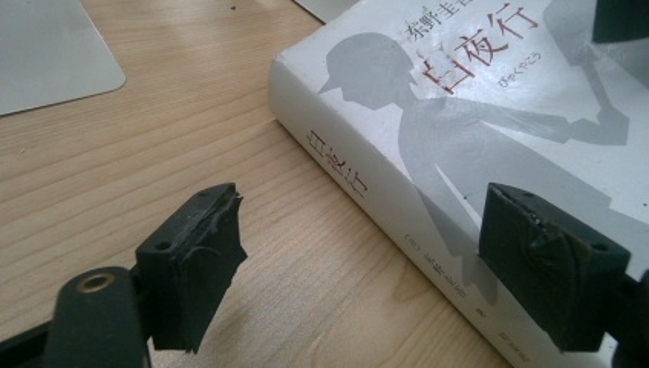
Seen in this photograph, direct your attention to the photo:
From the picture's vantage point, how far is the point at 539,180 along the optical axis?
0.369 ft

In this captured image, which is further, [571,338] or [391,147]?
[391,147]

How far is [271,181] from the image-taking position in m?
0.16

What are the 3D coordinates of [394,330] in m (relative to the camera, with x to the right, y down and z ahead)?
(0.027, 0.056, 0.127)

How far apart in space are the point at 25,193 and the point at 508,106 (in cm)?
19.5

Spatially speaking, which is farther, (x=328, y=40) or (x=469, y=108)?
(x=328, y=40)

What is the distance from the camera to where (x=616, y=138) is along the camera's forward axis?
0.387 ft

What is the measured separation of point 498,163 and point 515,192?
0.03m

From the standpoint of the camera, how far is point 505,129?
4.87 inches

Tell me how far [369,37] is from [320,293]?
0.12 meters

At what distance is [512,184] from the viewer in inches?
4.38

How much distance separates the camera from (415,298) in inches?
5.37

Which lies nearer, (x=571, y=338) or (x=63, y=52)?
(x=571, y=338)

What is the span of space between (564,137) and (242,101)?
0.496ft

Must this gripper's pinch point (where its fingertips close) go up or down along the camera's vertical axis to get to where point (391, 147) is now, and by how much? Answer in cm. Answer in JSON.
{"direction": "up", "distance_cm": 2.2}

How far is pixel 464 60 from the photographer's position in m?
0.14

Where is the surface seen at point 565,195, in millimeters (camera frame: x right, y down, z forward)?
(80, 4, 109)

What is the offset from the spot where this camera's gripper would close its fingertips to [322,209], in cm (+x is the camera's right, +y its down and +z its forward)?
(-1.1, 0.4, 4.0)

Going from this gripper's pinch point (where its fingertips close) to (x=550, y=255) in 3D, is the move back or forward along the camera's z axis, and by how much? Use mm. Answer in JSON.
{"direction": "back", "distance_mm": 42}

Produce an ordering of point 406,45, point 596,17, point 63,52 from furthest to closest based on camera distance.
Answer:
1. point 63,52
2. point 406,45
3. point 596,17

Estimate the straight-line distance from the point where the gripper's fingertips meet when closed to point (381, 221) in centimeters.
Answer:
3.4

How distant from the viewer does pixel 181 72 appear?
0.19 m

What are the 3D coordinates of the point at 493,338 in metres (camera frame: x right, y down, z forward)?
(0.060, 0.054, 0.116)

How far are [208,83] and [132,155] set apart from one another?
62 millimetres

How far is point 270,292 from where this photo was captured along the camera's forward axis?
12.8 centimetres

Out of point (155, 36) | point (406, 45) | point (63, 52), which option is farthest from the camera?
point (155, 36)

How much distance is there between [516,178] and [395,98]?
54 mm
